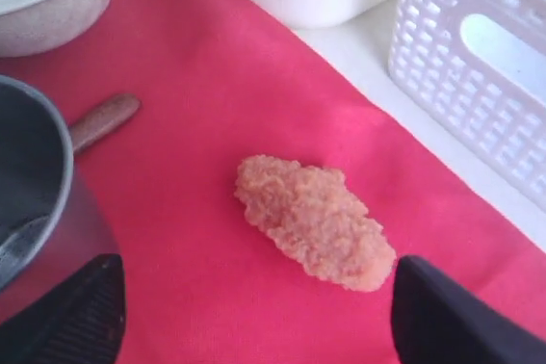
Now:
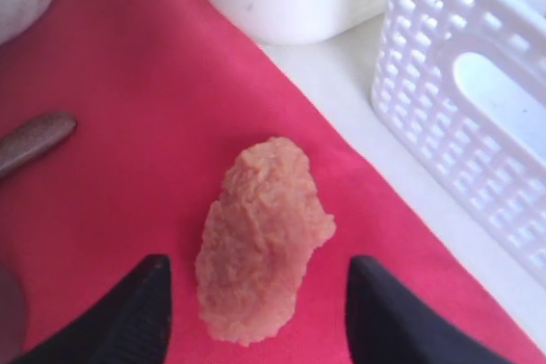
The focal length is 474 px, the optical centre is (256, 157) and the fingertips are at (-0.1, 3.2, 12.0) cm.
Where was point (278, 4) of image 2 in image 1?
out of view
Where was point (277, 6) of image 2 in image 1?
out of view
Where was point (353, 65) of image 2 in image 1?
[371, 42]
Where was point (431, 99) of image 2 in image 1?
[442, 59]
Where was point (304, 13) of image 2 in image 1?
out of view
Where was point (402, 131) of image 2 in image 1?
[417, 92]
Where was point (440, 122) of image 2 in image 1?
[451, 78]
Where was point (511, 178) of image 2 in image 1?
[512, 117]
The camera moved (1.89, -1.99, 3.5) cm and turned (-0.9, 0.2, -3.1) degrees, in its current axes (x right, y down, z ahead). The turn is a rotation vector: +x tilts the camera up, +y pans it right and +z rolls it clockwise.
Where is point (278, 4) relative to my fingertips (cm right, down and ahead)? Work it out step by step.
In image 1: out of view, so can't triangulate
Depth by eye ≈ 19.5 cm
Right of the camera = (x − centre x) × depth / focal length = (278 − 256) × 19.5 / 474 = 0.9 cm
Down from the camera = (y − centre y) × depth / focal length = (4 − 157) × 19.5 / 474 = -6.3 cm
Offset = (right, down, depth) − fingertips = (0.9, -6.3, 19.5) − (-0.1, 3.2, 12.0) = (1.0, -9.5, 7.5) cm
Is that point where the fingertips would close? no
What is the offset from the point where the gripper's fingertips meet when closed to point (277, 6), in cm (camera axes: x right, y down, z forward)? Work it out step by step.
In image 1: out of view, so can't triangulate
Depth by eye ≈ 19.5 cm
Right of the camera = (x − centre x) × depth / focal length = (277 − 256) × 19.5 / 474 = 0.9 cm
Down from the camera = (y − centre y) × depth / focal length = (6 − 157) × 19.5 / 474 = -6.2 cm
Offset = (right, down, depth) − fingertips = (0.9, -6.2, 19.5) − (-0.1, 3.2, 12.0) = (1.0, -9.4, 7.5) cm
Is that point where the fingertips would close? no
